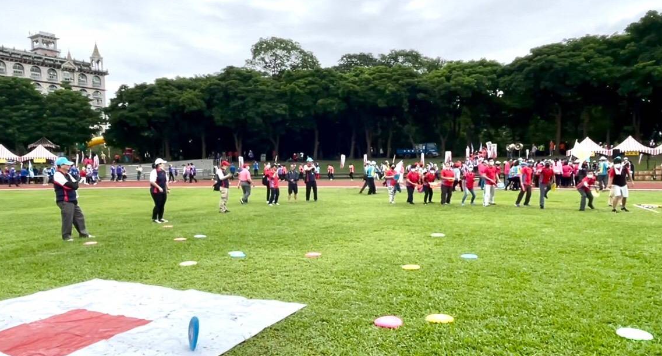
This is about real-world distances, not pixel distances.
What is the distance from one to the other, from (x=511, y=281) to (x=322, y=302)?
2.52m

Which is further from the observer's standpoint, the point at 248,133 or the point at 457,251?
the point at 248,133

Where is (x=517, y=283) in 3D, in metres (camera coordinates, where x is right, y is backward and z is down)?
(2.30, -6.31, 1.31)

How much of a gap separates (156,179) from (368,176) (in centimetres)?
1250

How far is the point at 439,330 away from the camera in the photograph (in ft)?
15.1

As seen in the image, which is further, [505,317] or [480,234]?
[480,234]

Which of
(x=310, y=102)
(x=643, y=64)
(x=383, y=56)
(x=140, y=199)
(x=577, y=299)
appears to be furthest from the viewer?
(x=383, y=56)

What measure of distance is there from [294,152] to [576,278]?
194 ft

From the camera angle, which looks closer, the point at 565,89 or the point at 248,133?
the point at 565,89

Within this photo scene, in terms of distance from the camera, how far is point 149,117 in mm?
54673

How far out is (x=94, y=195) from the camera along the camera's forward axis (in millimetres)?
26879

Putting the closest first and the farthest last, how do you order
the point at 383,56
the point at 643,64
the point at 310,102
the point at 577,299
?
the point at 577,299
the point at 643,64
the point at 310,102
the point at 383,56

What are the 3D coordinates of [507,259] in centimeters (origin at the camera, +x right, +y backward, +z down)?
(270, -785, 125)

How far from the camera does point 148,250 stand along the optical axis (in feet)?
30.0

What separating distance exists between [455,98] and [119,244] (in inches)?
1853

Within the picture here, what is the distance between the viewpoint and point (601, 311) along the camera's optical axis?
5.09 m

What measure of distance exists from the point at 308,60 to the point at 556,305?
66095 millimetres

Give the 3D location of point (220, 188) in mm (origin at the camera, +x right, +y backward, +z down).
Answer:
(-3472, -16191, 328)

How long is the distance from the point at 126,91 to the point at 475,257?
5473 cm

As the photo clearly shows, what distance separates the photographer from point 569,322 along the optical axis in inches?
189

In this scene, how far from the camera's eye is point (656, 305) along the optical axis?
17.4 feet

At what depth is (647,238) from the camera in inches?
381

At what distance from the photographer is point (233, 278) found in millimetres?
6814
